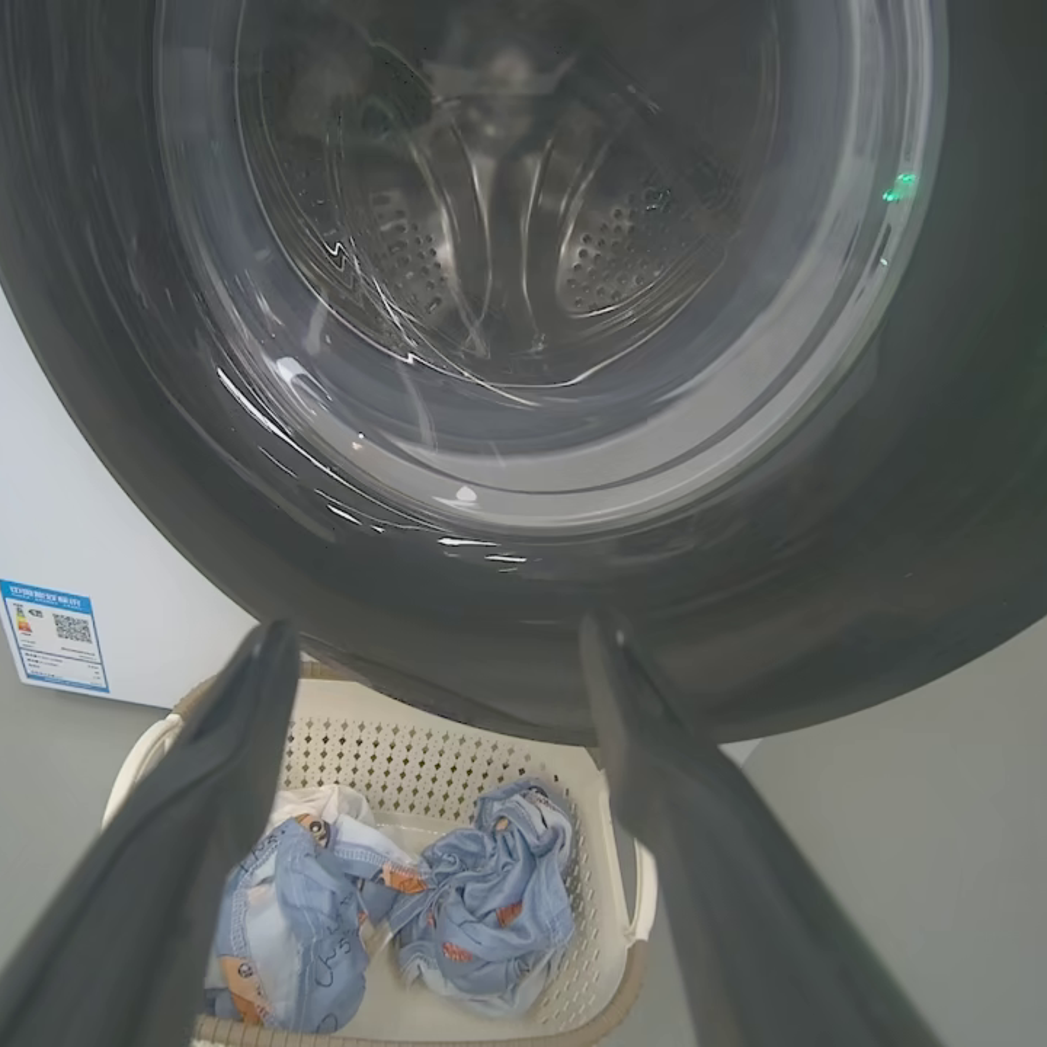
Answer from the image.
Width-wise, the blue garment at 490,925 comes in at 10.9 centimetres.
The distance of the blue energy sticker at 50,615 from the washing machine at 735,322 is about 48.3 centimetres.
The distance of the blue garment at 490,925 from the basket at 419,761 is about 13.8 centimetres.
